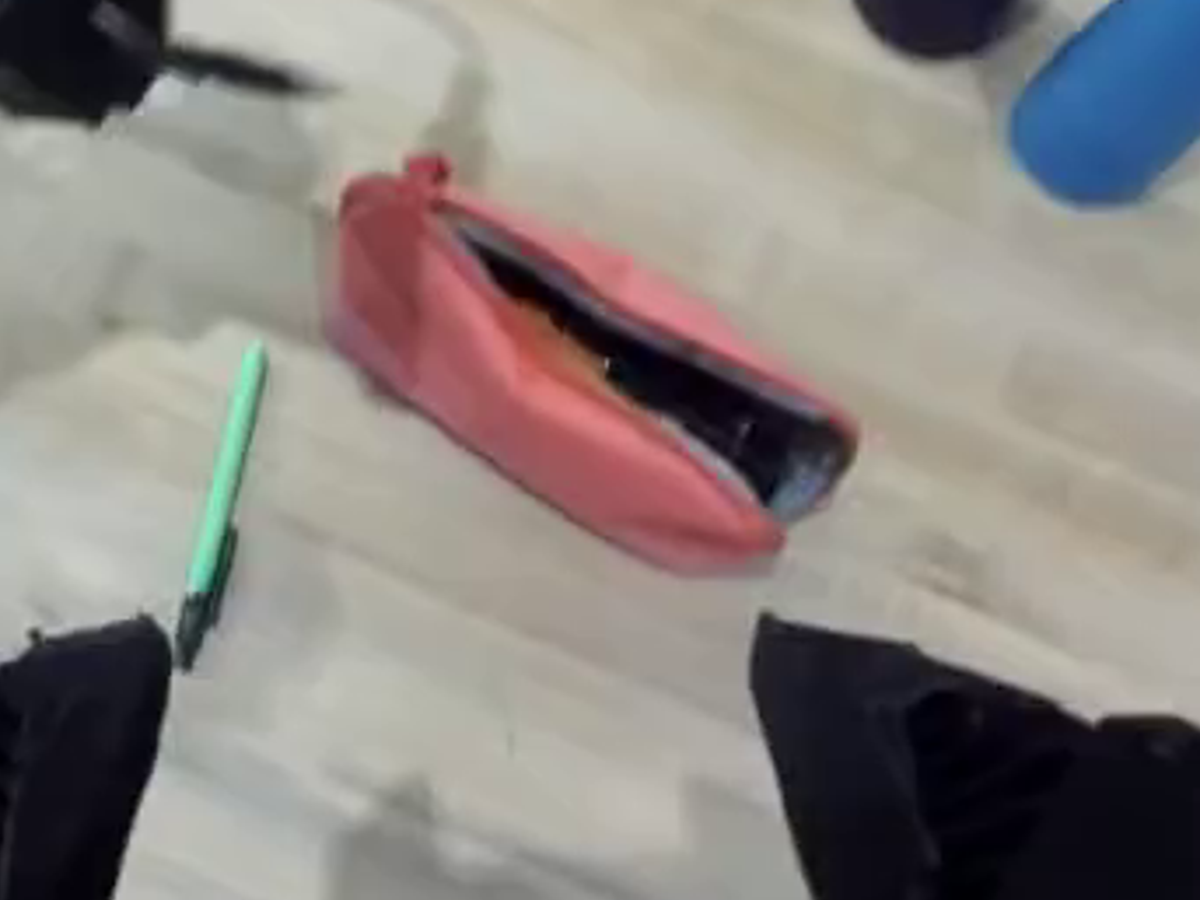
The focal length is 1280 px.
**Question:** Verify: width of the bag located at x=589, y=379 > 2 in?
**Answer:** Yes.

